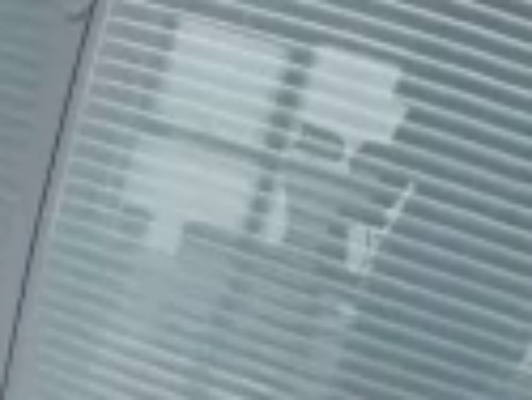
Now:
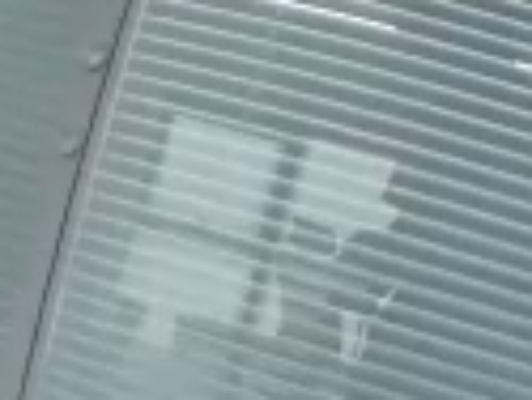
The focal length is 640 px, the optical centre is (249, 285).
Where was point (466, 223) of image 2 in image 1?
[472, 130]
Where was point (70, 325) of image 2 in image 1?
[72, 229]
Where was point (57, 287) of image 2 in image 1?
[60, 191]
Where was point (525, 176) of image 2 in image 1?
out of view
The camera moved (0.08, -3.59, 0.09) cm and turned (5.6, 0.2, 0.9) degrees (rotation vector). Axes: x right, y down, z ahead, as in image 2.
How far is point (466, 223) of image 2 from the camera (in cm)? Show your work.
Match in image 1: (472, 130)
Lens distortion: too large to triangulate
Depth by eye ≈ 64.2 cm
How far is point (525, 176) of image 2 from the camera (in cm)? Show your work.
Match in image 1: out of view, so can't triangulate
Depth by eye ≈ 63.1 cm
